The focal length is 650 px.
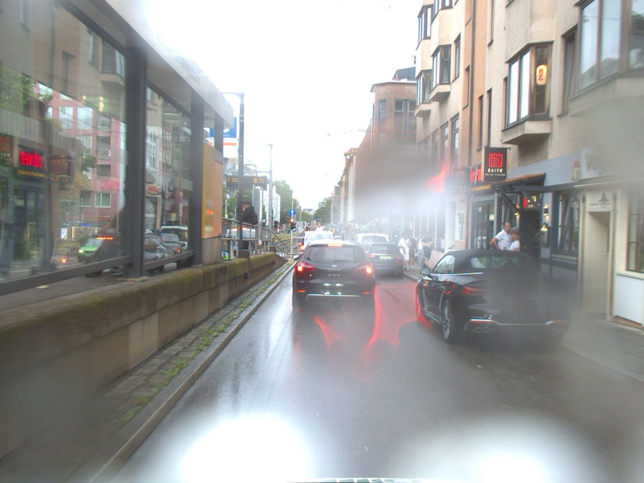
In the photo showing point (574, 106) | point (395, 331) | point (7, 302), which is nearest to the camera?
point (7, 302)

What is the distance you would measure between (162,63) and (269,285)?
1171 cm

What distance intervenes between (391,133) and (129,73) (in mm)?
64952

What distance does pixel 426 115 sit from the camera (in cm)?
3593

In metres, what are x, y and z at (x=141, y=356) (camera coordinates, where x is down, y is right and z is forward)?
(1.17, -1.93, 6.99)

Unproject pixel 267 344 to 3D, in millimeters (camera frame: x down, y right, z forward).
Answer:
(1404, -770, 9306)

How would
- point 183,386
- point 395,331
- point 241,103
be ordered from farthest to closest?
point 241,103, point 395,331, point 183,386

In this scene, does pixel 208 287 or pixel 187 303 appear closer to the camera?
pixel 187 303

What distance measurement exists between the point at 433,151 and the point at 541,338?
83.9 ft

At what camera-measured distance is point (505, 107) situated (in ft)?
67.2

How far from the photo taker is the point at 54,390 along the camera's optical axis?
4.70m

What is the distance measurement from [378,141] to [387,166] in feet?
9.90

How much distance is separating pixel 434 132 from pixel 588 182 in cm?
2034

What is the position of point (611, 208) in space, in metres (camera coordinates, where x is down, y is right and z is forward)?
(-0.62, 5.69, 12.66)

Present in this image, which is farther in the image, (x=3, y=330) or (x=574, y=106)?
(x=574, y=106)

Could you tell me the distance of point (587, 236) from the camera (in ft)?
44.9

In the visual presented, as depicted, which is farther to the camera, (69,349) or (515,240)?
(515,240)

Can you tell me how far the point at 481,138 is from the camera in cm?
2313

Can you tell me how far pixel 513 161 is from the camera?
19338mm

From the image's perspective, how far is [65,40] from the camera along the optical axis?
6.87m

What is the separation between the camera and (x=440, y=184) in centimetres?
3165

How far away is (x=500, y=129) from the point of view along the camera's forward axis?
813 inches

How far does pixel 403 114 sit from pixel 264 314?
60.2 m
